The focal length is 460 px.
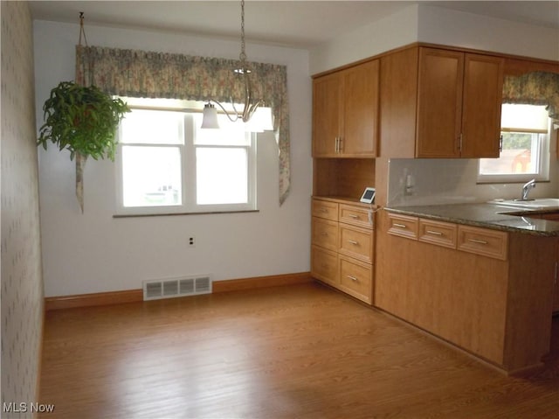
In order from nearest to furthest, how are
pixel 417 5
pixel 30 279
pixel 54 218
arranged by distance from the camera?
pixel 30 279 < pixel 417 5 < pixel 54 218

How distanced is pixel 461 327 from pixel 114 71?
3.52 m

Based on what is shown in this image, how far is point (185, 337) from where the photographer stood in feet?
11.7

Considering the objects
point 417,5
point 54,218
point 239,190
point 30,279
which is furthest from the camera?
point 239,190

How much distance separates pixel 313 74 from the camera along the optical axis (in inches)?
194

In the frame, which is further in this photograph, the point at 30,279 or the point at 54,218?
the point at 54,218

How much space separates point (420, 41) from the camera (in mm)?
3508

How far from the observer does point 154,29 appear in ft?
13.8

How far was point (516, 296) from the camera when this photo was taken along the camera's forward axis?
2945 millimetres

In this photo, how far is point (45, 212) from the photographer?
407 cm

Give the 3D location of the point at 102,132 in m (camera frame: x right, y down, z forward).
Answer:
(-1.38, -0.60, 3.61)

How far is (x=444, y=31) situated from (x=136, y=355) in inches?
131

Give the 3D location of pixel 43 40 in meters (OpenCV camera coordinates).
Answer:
(-2.02, -1.44, 3.95)

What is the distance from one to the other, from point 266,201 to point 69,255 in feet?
6.50

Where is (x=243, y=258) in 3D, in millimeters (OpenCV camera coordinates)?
(-382, 515, 4863)

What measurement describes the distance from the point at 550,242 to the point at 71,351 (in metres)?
3.39

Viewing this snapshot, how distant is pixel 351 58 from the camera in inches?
168

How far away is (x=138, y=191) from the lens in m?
4.43

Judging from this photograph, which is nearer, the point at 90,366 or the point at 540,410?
the point at 540,410

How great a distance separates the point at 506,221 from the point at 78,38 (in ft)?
12.3

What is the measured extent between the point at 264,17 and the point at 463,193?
2.38 meters

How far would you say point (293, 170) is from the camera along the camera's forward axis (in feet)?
16.5
